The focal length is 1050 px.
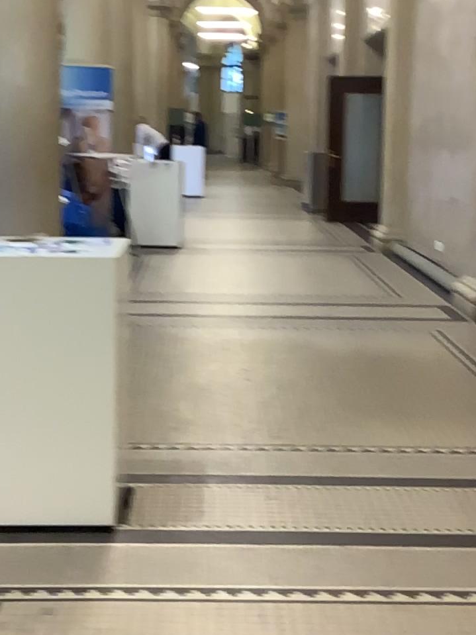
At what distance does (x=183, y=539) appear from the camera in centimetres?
378

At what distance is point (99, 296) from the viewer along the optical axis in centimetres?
369

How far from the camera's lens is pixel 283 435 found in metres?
4.92

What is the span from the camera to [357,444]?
4815 mm

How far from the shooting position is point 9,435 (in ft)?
12.3

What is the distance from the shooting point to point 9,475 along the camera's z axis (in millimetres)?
3778

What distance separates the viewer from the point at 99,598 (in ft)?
10.8

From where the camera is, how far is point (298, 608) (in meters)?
3.27
